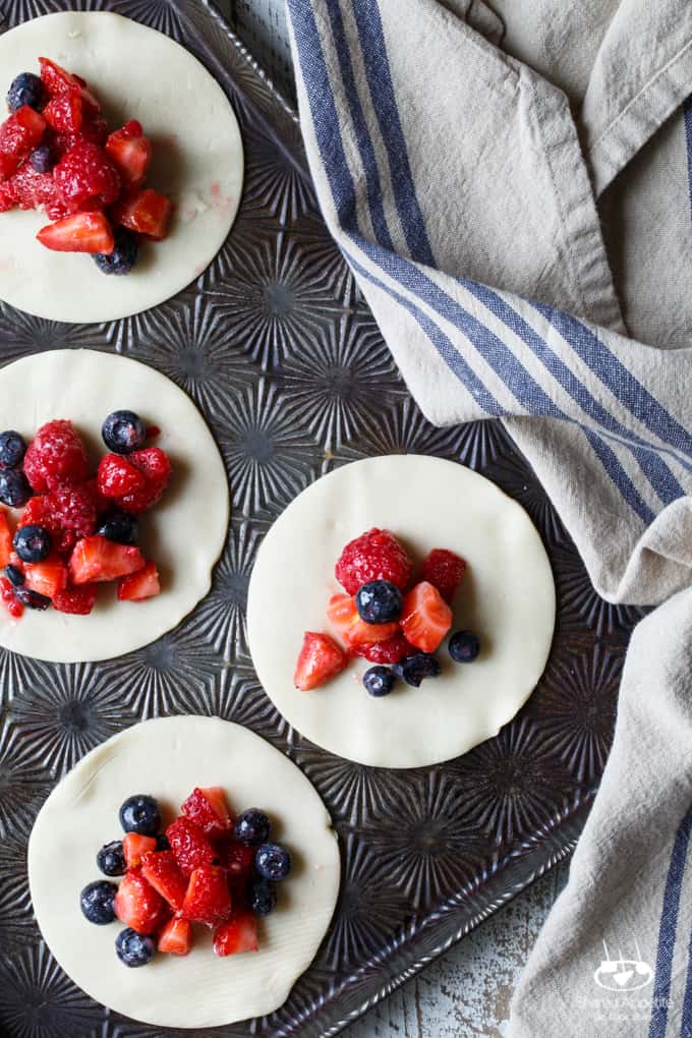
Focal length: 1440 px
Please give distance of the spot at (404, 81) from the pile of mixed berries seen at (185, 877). roughly 277 millimetres
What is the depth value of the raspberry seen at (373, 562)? roughly 485 millimetres
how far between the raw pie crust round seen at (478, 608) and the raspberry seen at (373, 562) roughly 45 millimetres
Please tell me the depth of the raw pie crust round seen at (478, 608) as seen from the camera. roughly 505 millimetres
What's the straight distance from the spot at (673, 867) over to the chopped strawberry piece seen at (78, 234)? roughly 292 millimetres
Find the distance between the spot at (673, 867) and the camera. roughly 483 millimetres
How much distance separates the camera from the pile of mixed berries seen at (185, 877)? roughly 486 millimetres
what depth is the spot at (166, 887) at roughly 482 millimetres
